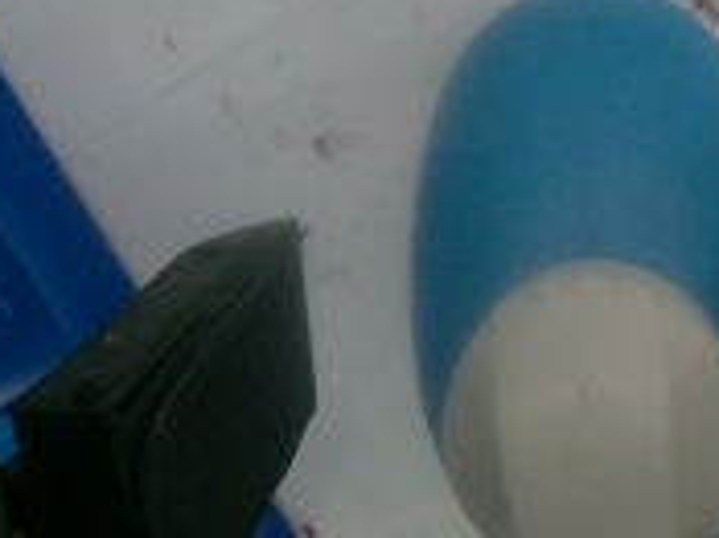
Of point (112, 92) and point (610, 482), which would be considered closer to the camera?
point (610, 482)

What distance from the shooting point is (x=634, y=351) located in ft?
0.281

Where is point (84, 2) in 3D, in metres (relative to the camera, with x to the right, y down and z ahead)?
(-0.085, -0.085, 0.300)

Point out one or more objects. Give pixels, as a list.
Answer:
- blue bottle [610,211]

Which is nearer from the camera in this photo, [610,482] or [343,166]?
[610,482]

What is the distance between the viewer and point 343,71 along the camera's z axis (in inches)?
11.11

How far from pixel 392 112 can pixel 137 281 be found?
0.341ft

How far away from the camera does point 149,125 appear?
30.4 centimetres

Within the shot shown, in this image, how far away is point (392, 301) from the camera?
11.65 inches

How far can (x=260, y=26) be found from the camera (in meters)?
0.286

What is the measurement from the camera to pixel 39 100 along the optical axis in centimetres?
31.2

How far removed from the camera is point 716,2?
24.5 centimetres

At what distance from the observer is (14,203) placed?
11.32 inches

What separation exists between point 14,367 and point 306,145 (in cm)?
10.2

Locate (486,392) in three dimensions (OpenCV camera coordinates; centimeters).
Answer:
(1.3, 1.2, 9.0)

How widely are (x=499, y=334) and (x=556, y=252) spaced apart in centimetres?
1.3

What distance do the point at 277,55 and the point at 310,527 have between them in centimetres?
16.0
